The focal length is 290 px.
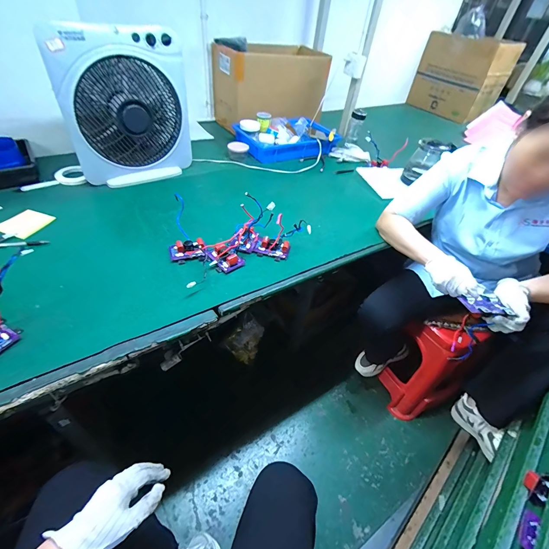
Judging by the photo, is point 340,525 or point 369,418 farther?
point 369,418

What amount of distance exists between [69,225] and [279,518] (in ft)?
2.981

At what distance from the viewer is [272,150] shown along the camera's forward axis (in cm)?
129.9

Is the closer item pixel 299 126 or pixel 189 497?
pixel 189 497

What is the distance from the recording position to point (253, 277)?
2.542 ft

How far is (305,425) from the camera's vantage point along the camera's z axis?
3.978 feet

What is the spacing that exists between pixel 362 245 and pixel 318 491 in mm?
885

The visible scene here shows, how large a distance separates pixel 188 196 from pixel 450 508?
1.222 metres

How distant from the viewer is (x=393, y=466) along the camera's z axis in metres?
1.137

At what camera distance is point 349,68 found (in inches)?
58.48

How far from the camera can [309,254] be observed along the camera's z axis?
0.843 metres

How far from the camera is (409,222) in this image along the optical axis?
88.4 cm

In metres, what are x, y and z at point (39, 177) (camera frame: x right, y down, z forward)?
(-0.810, -0.334, 1.017)

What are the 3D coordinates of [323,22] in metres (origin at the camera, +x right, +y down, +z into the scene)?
(0.267, -1.383, 1.617)

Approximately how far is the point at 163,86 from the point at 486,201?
1.061 m

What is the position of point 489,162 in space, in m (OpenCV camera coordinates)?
(0.570, -0.298, 0.783)

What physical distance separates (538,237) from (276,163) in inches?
38.18

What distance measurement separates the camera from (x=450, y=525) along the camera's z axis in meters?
0.739

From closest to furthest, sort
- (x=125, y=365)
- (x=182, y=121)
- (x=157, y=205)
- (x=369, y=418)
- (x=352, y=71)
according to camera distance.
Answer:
(x=125, y=365), (x=157, y=205), (x=182, y=121), (x=369, y=418), (x=352, y=71)

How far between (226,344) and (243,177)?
2.421 ft

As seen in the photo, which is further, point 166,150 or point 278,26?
point 278,26

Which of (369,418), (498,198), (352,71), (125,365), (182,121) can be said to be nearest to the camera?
(125,365)

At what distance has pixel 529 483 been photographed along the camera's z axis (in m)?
0.575
